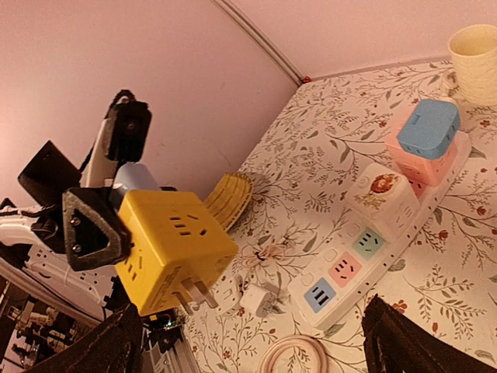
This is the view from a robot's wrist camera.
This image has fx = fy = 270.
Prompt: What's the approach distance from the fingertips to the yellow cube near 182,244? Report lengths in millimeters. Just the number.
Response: 50

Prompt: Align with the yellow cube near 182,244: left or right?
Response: left

